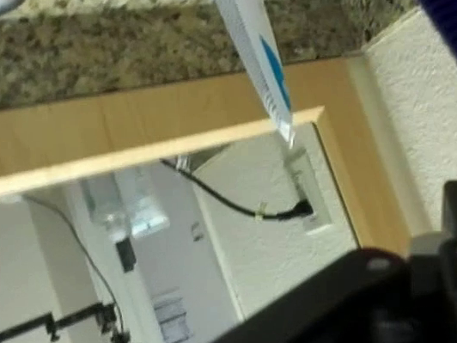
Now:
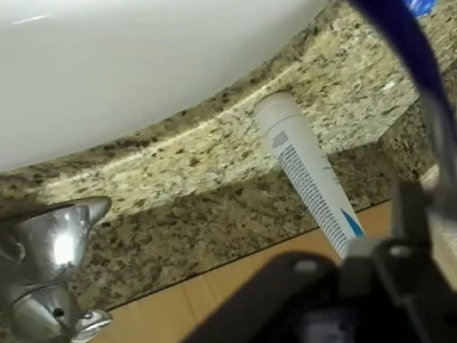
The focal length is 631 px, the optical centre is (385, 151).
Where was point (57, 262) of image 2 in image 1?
out of view
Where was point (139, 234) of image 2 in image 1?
[59, 37]
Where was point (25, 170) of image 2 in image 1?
out of view
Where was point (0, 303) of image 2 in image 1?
out of view
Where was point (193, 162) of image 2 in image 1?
out of view
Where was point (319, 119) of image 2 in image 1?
out of view
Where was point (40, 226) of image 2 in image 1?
out of view
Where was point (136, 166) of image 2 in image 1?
out of view
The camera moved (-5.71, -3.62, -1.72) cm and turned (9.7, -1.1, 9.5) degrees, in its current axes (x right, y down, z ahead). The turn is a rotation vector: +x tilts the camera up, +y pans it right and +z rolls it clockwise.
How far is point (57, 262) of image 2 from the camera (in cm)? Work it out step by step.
In image 1: out of view, so can't triangulate
Estimated depth ≈ 40.6 cm
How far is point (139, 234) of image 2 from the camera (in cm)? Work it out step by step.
In image 1: (59, 37)
Lens distortion: small
With the camera's turn undone = (59, 37) rotated by (-9.7, 1.1, -9.5) degrees = (72, 198)
Disparity in x = 72 - 139 = -67 px
Pixels from centre = 72 - 385 = -313 px
Depth = (focal length · move right - pixels from centre · move ahead) / disparity = (631 · (-5.71) - (-313) · (-1.72)) / (-67) = (-3603.01 - 538.36) / (-67) = -4141.37 / (-67) = 61.8 cm
